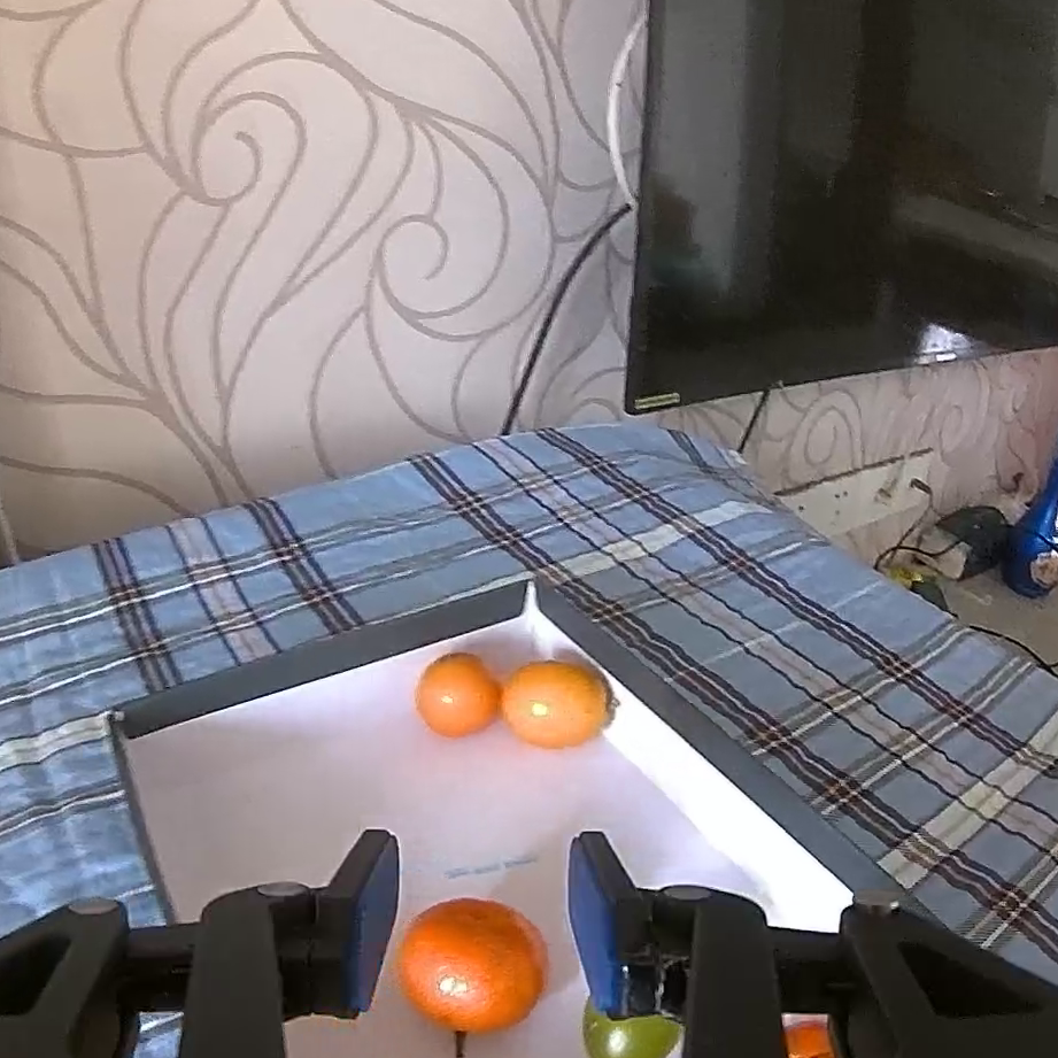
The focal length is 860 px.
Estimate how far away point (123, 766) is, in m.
0.257
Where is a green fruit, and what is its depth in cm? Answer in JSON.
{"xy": [624, 1048], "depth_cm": 19.9}
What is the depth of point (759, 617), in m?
0.391
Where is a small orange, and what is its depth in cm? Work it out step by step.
Location: (554, 705)
Edge pixels: (502, 704), (611, 704)
Size in the image = 611 - 502 = 109 px
True size ~ 3.9 cm
Depth = focal length * true size / size in the image = 860 * 3.9 / 109 = 30.8 cm
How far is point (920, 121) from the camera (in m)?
0.606
